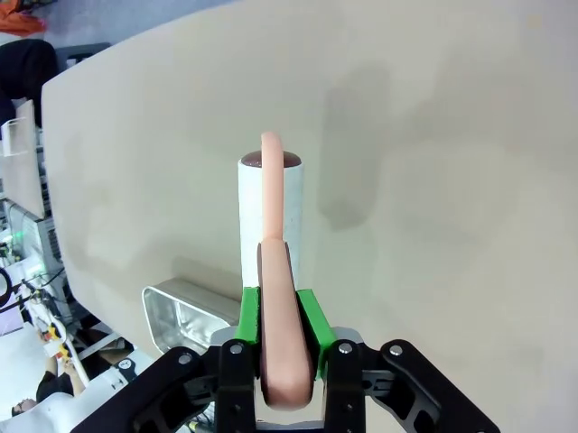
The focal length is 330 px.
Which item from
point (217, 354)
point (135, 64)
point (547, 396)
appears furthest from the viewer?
point (135, 64)

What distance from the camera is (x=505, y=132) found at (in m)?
0.219

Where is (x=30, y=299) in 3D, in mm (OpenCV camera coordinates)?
(-1870, 561, 1772)

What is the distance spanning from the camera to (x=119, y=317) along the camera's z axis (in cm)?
63.2

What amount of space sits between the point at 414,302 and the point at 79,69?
674mm

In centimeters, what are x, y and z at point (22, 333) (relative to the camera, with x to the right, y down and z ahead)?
(-326.1, 135.5, 284.0)

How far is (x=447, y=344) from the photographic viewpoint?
29.0 cm

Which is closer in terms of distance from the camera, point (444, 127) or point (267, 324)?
point (267, 324)

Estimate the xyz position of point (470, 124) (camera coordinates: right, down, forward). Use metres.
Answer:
(0.148, -0.080, 0.233)

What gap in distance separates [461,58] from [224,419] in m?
0.285

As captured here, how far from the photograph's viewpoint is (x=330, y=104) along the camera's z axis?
28.8 cm

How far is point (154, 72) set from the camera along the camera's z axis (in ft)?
1.265

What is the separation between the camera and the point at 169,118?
0.393 meters

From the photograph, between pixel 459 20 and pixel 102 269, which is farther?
pixel 102 269

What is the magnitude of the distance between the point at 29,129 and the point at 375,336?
1.736 metres

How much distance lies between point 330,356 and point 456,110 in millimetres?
227

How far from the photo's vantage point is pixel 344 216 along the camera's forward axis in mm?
312

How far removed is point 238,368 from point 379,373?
0.154 feet

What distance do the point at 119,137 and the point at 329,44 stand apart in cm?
36.1

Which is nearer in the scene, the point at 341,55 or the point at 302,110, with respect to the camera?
the point at 341,55

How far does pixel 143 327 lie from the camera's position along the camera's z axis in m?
0.587

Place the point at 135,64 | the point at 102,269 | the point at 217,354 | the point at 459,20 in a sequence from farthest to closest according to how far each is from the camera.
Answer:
the point at 102,269 → the point at 135,64 → the point at 459,20 → the point at 217,354

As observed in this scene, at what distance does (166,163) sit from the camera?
0.417m
